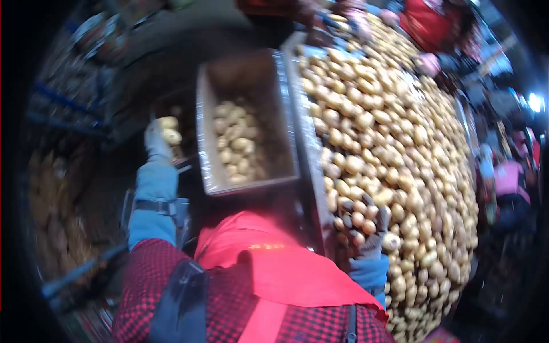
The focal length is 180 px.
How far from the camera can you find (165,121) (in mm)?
377

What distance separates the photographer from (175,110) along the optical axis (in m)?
0.569

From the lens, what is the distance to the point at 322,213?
41.7cm

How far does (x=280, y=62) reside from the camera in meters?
0.438

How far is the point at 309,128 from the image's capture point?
0.426 metres

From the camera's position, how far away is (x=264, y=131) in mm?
656

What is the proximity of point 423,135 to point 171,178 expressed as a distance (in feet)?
2.556

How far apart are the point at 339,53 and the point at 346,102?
9.53 inches

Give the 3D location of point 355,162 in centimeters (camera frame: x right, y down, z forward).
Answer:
(19.4, -3.9, 45.5)

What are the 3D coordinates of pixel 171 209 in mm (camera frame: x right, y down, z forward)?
(-249, 73, 327)

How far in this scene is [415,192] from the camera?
38.4 cm

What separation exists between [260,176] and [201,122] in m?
0.280

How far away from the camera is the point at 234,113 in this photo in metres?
0.588

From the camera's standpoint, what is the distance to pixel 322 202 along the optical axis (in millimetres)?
422

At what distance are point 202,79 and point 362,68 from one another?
0.492 metres

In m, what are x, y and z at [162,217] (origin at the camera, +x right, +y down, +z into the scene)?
(-0.253, 0.086, 0.295)

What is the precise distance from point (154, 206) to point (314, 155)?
0.384 m
